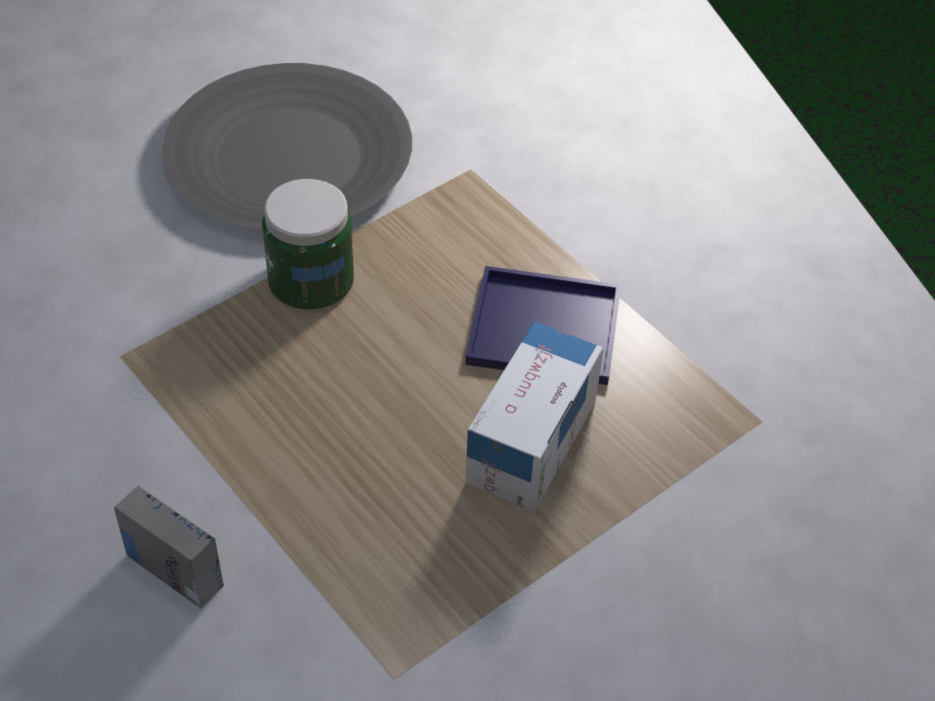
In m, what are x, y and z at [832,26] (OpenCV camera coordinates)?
(0.677, -0.602, 2.775)

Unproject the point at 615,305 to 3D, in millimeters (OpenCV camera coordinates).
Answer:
(140, -43, 1411)

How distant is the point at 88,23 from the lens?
168.3 cm

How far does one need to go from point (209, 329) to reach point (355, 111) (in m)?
0.324

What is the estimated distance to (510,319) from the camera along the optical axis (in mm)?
1408

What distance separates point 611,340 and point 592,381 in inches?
3.69

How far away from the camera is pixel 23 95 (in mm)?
1600

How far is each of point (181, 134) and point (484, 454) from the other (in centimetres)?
52.8

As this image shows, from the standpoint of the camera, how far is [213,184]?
1.507 meters

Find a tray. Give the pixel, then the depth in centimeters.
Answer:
[543,304], 142.2 centimeters

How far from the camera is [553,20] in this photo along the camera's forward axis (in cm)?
171.0

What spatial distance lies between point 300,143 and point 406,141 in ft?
0.370

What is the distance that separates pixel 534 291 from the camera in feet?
4.698

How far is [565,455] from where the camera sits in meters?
1.308

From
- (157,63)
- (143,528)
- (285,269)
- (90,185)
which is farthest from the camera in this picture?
(157,63)

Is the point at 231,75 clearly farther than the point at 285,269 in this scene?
Yes

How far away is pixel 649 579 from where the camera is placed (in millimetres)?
1232

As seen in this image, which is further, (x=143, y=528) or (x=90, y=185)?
(x=90, y=185)

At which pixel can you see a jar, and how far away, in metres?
(308, 244), 1.343 metres
